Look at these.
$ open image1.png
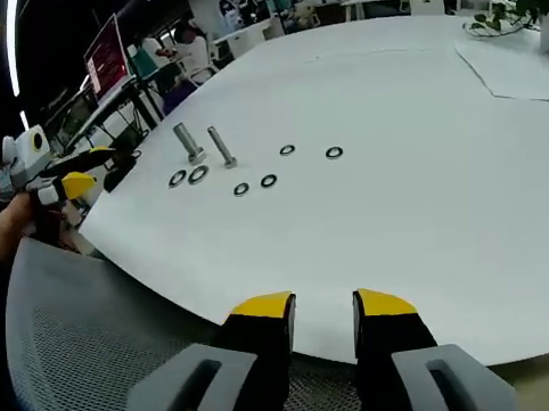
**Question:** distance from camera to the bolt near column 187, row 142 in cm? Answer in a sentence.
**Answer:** The distance between the lens and the bolt near column 187, row 142 is 34.9 cm.

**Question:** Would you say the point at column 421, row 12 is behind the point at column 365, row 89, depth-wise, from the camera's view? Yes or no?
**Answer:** yes

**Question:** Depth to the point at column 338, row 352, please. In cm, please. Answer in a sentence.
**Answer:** The point at column 338, row 352 is at a depth of 12.9 cm.

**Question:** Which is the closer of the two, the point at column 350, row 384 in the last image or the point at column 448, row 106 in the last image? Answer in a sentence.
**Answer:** In the comparison between the point at column 350, row 384 in the last image and the point at column 448, row 106 in the last image, the closer to the camera is the point at column 350, row 384 in the last image.

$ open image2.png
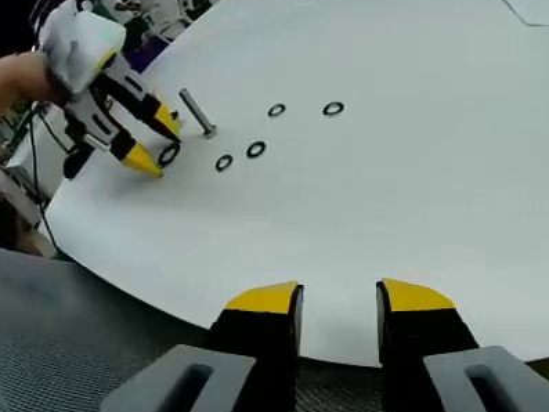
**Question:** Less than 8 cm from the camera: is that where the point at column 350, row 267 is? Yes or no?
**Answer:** no

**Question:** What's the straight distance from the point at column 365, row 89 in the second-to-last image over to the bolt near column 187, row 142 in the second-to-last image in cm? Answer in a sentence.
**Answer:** A straight line from the point at column 365, row 89 in the second-to-last image to the bolt near column 187, row 142 in the second-to-last image would be 29.3 cm long.

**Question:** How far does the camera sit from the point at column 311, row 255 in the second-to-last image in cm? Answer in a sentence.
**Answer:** The scene depth at the point at column 311, row 255 in the second-to-last image is 18.6 cm.

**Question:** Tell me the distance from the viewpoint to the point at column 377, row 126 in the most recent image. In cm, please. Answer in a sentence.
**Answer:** From where the picture was taken, the point at column 377, row 126 in the most recent image is about 21.1 cm away.

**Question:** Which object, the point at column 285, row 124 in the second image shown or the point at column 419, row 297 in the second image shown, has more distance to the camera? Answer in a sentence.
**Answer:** Of the point at column 285, row 124 in the second image shown and the point at column 419, row 297 in the second image shown, the more remote from the camera is the point at column 285, row 124 in the second image shown.

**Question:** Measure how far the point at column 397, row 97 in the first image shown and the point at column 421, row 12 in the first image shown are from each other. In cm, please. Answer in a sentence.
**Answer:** The vector from the point at column 397, row 97 in the first image shown to the point at column 421, row 12 in the first image shown has a length of 292.0 cm.

